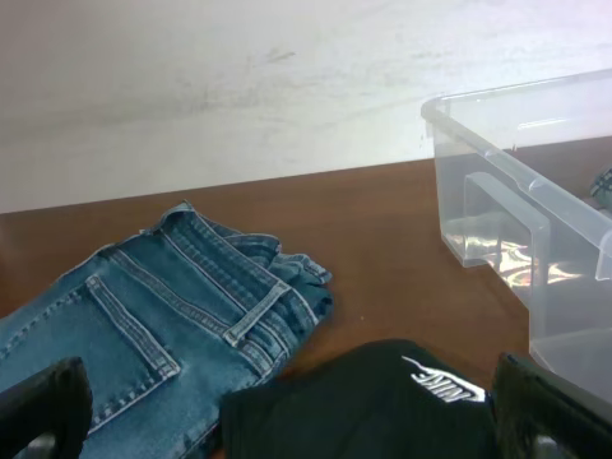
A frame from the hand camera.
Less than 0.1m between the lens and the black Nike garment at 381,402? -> No.
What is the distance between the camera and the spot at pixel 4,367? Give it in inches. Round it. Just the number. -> 12
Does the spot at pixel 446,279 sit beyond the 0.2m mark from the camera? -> Yes.
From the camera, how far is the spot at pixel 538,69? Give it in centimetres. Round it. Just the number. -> 56
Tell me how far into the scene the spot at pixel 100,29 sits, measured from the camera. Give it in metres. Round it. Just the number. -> 0.54
